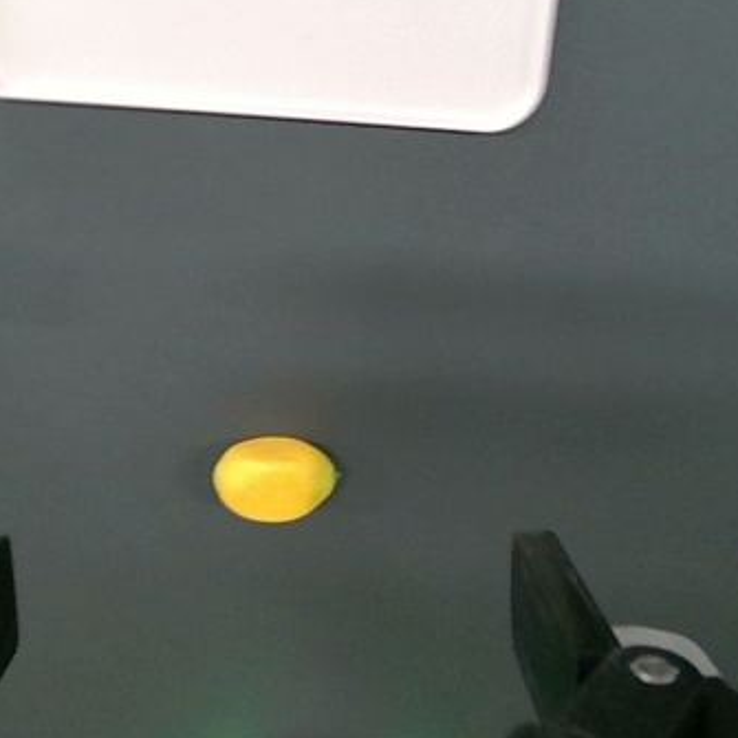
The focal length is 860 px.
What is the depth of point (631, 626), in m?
0.647
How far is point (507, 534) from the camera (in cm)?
63.0
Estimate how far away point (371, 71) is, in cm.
54.7
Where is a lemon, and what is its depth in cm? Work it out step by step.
Pixel: (272, 481)
Endpoints: (212, 479), (335, 479)
Size in pixels = 335 - 212 = 123 px
True size ≈ 8.6 cm
Depth = focal length · true size / size in pixels = 860 · 8.6 / 123 = 60.1 cm
